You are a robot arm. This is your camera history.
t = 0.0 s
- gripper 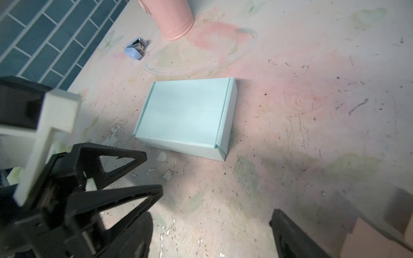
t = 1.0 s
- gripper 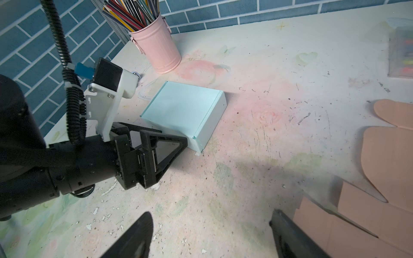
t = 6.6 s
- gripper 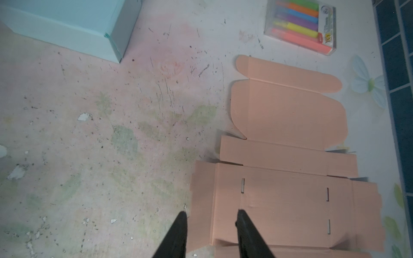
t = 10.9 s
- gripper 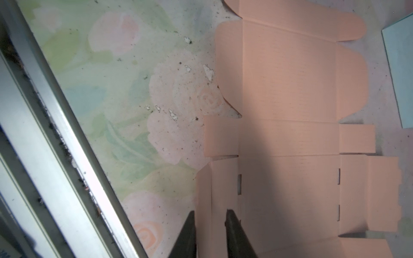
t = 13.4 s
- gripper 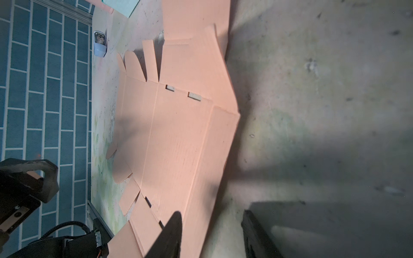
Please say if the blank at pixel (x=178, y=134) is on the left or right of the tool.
left
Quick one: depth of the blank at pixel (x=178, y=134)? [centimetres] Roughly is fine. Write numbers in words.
fifteen centimetres
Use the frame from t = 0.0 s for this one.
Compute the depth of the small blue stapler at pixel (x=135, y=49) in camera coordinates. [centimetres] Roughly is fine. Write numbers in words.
thirty-seven centimetres
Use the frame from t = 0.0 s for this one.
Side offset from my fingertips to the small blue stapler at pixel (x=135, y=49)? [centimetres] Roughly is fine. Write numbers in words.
nineteen centimetres left
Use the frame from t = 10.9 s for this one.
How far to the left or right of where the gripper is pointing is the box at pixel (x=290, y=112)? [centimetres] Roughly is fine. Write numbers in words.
ten centimetres right
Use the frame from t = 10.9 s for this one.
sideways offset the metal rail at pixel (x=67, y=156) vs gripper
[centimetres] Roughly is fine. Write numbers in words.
eleven centimetres left
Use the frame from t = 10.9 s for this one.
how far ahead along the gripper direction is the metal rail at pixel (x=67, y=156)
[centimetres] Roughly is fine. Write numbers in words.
four centimetres
